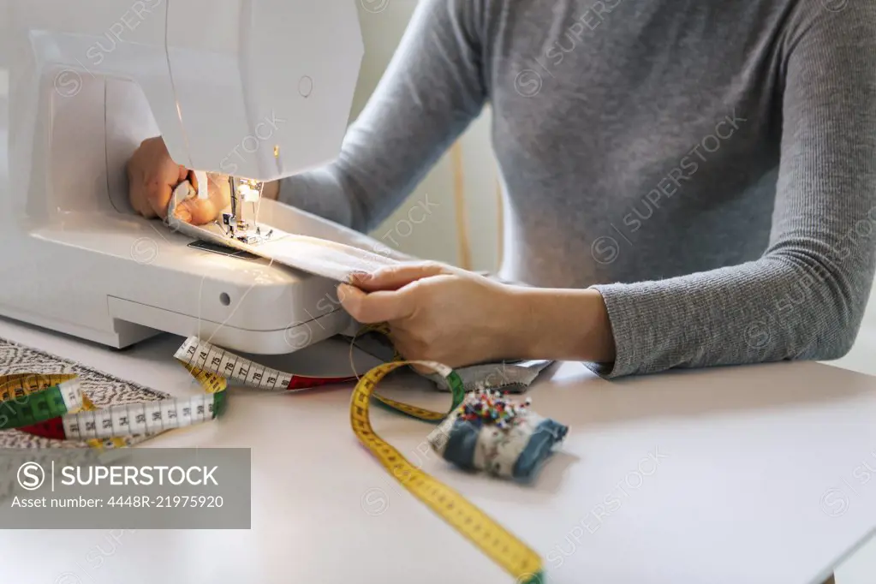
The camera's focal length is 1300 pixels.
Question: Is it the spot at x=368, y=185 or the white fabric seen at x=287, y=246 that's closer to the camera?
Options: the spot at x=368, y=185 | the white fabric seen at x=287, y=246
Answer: the white fabric seen at x=287, y=246

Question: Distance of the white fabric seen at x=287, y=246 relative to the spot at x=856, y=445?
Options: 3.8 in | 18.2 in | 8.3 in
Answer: 18.2 in

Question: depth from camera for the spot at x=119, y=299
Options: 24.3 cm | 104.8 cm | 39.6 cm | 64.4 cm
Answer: 104.8 cm

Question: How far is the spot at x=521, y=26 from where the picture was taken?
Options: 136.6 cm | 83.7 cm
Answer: 136.6 cm

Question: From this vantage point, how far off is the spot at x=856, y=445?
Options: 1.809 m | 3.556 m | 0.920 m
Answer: 0.920 m

